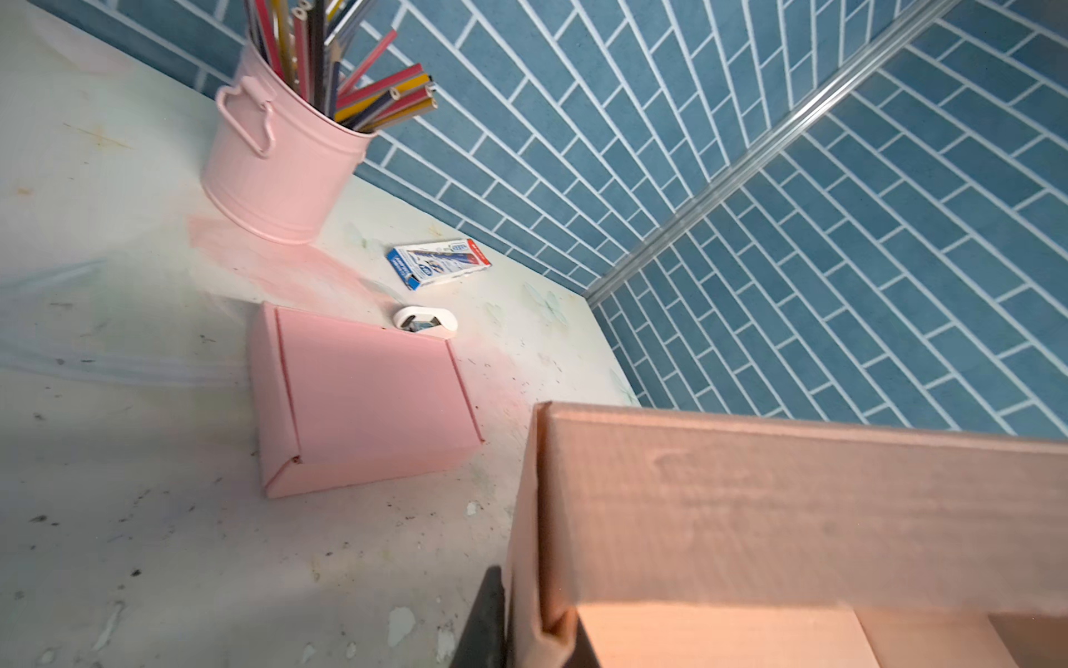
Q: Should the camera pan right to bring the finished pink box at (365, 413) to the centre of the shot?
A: No.
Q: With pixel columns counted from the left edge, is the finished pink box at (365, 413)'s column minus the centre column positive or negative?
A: Negative.
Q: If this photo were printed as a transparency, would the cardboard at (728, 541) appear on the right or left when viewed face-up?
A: Right.
